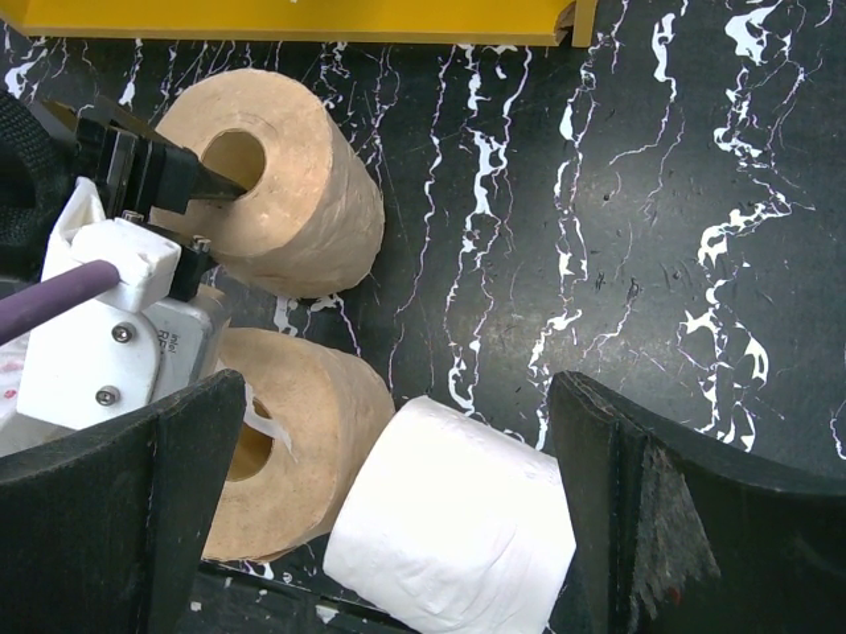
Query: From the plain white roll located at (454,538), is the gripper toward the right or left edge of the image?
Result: Left
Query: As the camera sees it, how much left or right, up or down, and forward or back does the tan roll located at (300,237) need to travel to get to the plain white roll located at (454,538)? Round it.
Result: Right: 0.08 m; down: 0.14 m; back: 0.04 m
